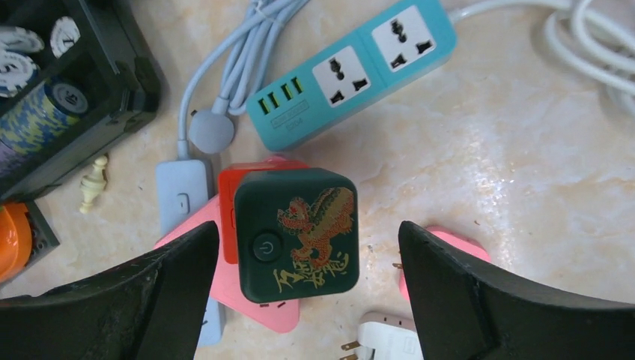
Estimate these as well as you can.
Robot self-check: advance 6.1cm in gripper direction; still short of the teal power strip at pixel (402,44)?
yes
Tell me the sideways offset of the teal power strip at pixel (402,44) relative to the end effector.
right: 6.3cm
